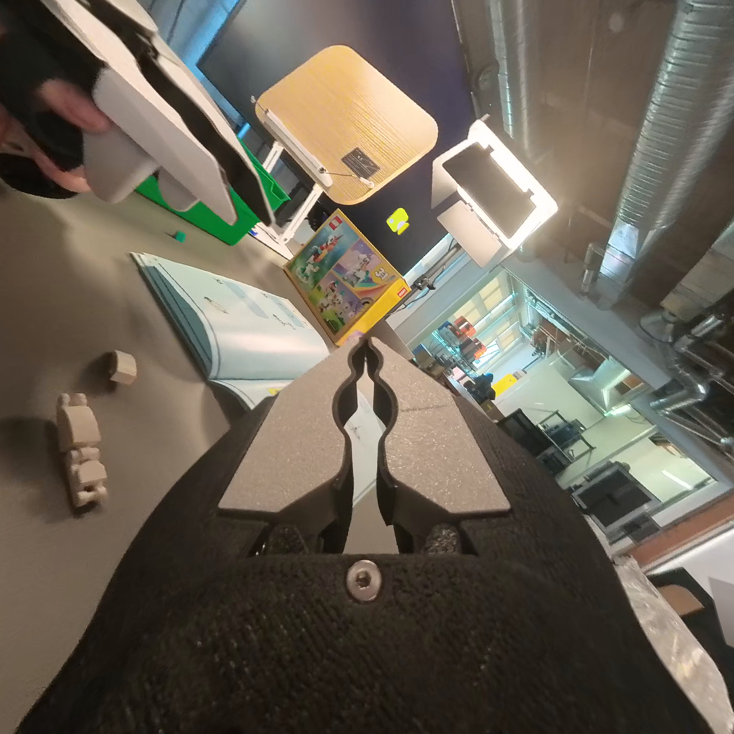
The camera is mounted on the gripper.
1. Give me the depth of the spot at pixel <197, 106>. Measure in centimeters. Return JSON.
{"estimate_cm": 16.5}
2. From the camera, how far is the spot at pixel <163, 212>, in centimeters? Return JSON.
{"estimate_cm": 33.1}
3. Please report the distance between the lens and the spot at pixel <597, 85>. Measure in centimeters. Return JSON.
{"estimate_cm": 254.4}
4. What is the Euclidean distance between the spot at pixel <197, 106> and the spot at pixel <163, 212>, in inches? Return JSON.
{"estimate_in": 8.3}
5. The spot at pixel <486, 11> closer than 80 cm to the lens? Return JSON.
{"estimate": false}
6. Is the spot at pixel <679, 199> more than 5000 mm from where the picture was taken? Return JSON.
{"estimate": false}
